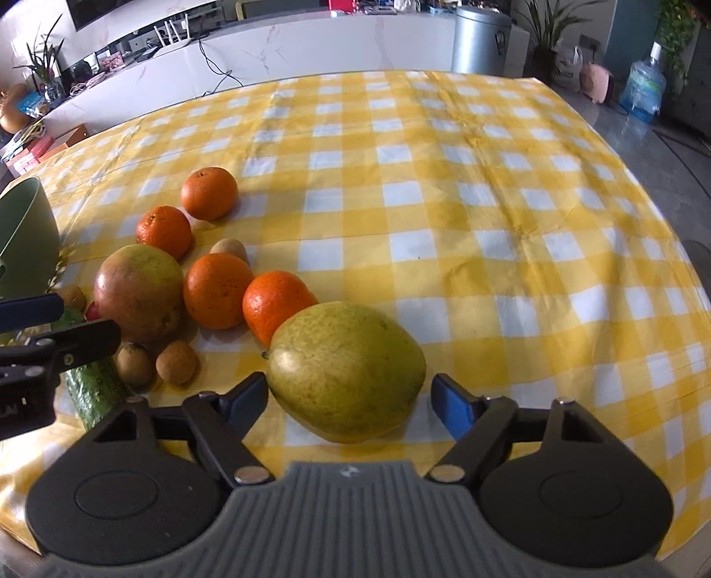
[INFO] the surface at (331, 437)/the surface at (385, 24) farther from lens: The surface at (385, 24)
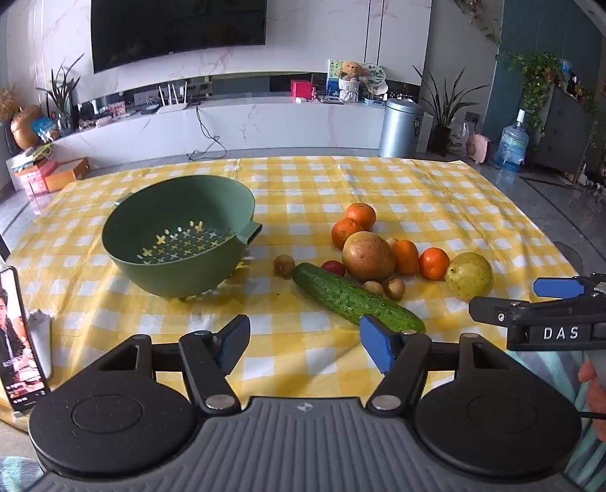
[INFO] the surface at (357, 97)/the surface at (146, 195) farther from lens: The surface at (357, 97)
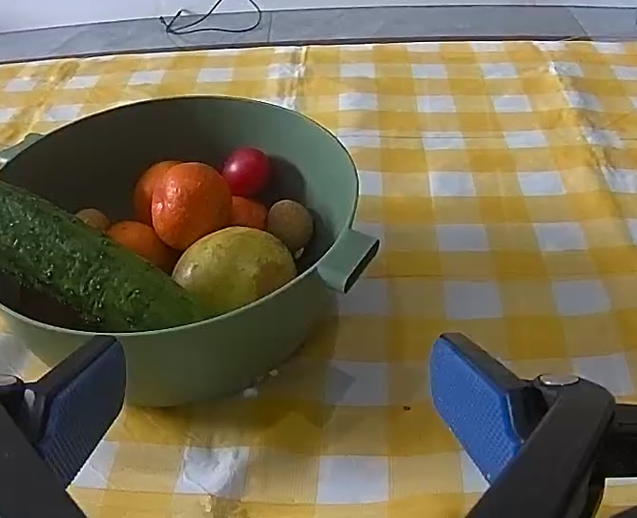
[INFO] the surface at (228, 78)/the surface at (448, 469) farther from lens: The surface at (228, 78)
